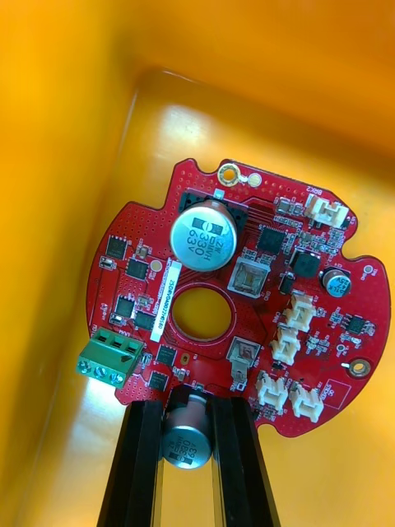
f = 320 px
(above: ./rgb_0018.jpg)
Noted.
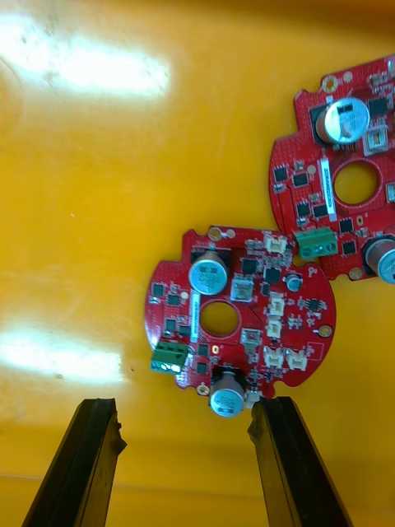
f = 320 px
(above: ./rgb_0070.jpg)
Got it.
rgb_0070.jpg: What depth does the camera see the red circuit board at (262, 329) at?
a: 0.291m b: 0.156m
b: 0.156m
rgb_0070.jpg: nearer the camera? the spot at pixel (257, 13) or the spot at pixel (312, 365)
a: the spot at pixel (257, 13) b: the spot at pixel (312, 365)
a: the spot at pixel (257, 13)
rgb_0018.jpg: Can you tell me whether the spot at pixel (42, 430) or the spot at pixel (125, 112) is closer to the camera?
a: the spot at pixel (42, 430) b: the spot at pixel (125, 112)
b: the spot at pixel (125, 112)
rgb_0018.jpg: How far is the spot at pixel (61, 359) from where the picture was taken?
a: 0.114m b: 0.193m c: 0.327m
a: 0.114m
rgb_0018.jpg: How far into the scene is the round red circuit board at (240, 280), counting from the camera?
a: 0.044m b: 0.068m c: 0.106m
c: 0.106m
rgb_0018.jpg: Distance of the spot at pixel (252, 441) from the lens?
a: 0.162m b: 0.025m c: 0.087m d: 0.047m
c: 0.087m
